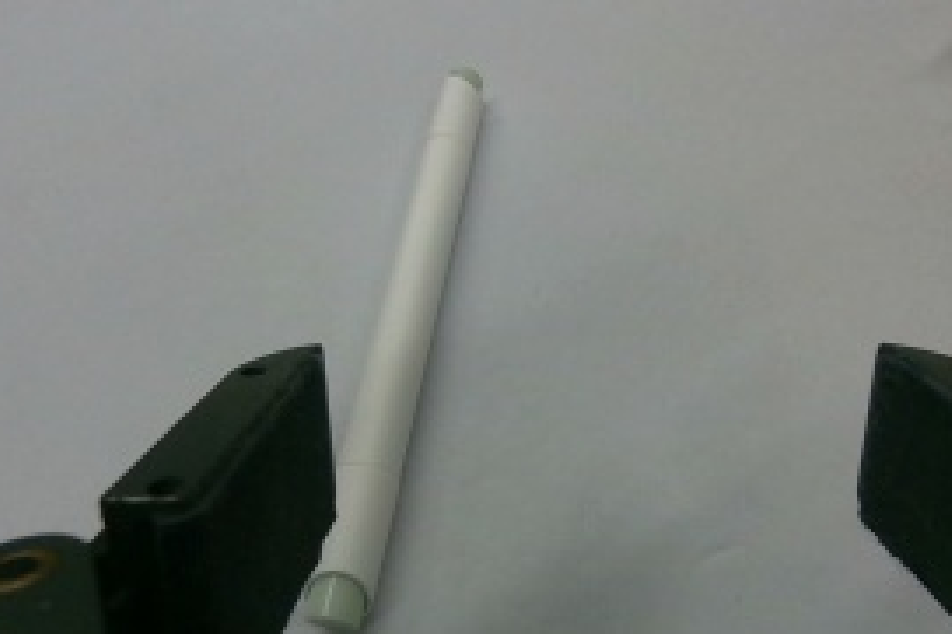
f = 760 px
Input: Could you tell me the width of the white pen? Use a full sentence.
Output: The white pen measures 0.013 m across.
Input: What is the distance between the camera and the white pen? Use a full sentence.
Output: The distance from the camera to the white pen comes out to 0.166 m.
